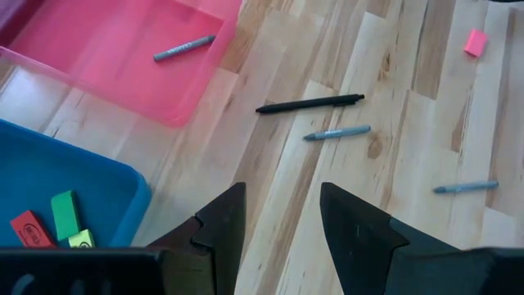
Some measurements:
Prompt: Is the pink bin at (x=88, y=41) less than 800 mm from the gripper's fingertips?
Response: yes

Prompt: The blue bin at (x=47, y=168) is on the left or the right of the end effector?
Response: left

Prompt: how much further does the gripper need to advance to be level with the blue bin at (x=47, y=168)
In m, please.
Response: 0.170

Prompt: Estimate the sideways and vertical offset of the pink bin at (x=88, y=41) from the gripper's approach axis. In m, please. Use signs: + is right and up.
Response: (-0.237, 0.071)

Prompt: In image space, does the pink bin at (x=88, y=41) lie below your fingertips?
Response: no

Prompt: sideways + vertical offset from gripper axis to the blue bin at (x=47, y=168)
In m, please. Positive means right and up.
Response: (-0.251, -0.064)

